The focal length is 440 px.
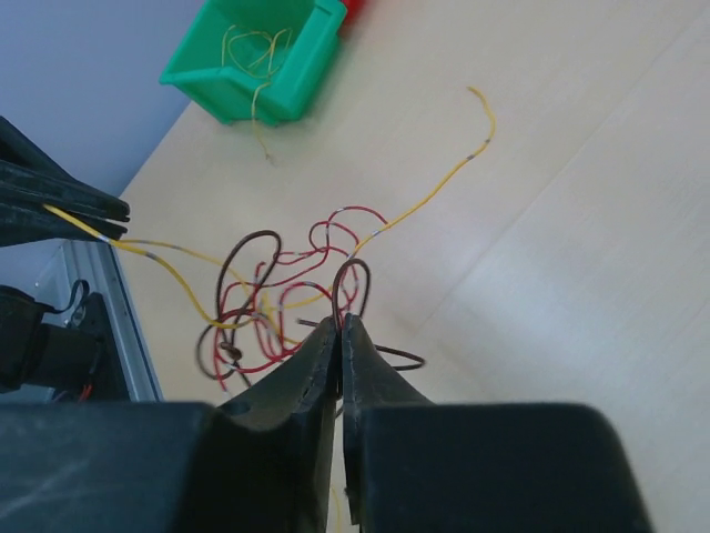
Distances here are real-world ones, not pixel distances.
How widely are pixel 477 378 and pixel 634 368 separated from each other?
76mm

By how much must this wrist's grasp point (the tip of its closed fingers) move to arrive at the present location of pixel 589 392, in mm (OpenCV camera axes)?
(118, 40, 62)

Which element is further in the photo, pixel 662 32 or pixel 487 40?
pixel 487 40

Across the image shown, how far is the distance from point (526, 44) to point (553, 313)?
200 mm

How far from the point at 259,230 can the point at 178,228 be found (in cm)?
14.4

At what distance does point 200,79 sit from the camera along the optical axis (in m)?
0.417

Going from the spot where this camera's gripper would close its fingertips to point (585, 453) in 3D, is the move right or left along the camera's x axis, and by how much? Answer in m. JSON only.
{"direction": "right", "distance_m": 0.022}

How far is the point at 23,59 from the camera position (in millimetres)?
528

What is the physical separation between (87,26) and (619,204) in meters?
0.628

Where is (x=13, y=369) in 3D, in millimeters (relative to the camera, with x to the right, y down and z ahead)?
(-310, 90, 391)

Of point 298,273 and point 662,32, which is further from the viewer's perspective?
point 298,273

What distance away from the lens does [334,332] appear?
0.418ft

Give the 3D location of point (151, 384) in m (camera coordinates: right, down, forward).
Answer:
(-0.196, 0.109, 0.414)

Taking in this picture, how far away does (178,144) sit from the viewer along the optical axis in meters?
0.581

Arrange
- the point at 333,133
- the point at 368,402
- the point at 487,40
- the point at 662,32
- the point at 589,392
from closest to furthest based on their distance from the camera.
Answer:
1. the point at 368,402
2. the point at 589,392
3. the point at 662,32
4. the point at 487,40
5. the point at 333,133

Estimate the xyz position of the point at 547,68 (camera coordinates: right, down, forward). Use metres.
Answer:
(0.128, -0.136, 0.293)

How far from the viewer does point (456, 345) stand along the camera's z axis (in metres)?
0.259

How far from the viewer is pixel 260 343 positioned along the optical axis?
1.153 feet

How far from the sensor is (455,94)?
0.332 meters

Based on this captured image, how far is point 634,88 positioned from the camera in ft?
0.833

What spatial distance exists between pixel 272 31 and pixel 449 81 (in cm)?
25.4

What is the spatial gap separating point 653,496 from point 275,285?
0.279 m

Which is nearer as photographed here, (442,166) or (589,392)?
(589,392)

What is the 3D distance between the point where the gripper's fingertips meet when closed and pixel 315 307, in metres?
0.187

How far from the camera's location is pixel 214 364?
360mm

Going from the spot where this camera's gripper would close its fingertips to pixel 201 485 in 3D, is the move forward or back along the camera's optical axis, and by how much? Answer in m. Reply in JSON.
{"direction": "back", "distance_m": 0.116}

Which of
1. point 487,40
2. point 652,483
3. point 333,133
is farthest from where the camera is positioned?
point 333,133
